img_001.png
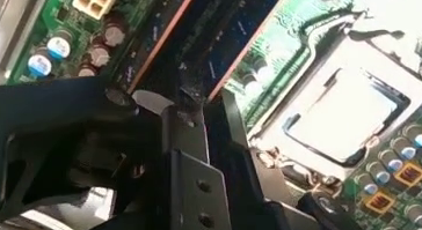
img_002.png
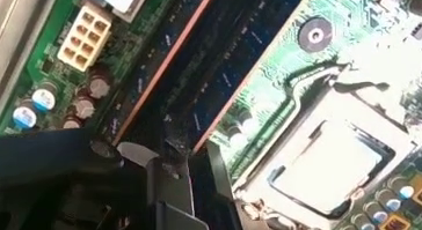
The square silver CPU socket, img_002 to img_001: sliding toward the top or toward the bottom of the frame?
toward the top
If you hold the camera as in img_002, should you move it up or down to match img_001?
down
